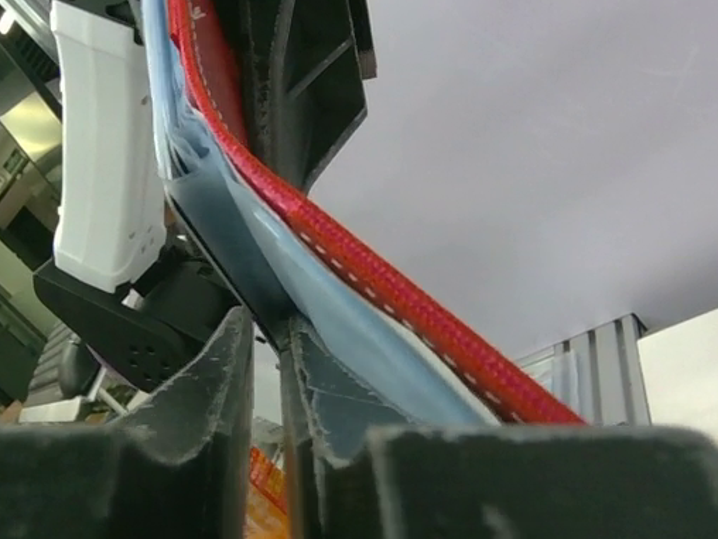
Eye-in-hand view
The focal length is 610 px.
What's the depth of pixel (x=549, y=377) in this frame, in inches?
~27 in
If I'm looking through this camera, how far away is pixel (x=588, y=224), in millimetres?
~647 mm
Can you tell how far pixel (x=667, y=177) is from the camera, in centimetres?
~60 cm
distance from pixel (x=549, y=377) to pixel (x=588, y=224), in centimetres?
~17 cm
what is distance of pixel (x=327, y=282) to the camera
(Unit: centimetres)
~13 cm
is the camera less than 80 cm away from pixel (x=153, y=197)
yes
